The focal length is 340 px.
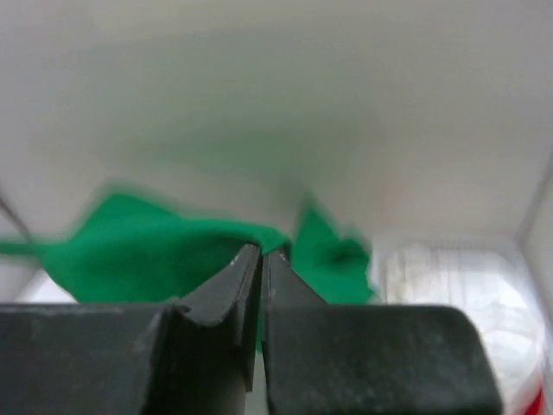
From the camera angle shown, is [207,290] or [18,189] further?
[18,189]

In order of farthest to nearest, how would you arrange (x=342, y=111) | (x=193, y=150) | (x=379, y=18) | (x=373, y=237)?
(x=373, y=237), (x=193, y=150), (x=342, y=111), (x=379, y=18)

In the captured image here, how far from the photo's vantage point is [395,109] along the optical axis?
51.9 cm

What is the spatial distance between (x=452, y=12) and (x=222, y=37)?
11.97 inches

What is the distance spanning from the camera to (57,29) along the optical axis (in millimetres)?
500

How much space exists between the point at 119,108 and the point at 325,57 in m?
0.355

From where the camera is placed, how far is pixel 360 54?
470mm

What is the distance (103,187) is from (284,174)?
39.7cm

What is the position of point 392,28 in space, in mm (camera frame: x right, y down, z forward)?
(153, -244, 443)

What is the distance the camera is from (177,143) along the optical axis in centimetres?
61.3

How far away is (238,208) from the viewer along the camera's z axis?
2.334ft

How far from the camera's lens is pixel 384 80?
49.1cm

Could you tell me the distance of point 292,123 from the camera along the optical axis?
0.556 meters

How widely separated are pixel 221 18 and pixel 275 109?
5.87 inches

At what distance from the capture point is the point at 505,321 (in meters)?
0.503

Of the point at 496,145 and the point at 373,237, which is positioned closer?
the point at 496,145

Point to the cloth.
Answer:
(155, 251)

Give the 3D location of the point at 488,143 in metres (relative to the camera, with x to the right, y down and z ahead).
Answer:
(0.340, -0.110, 0.538)
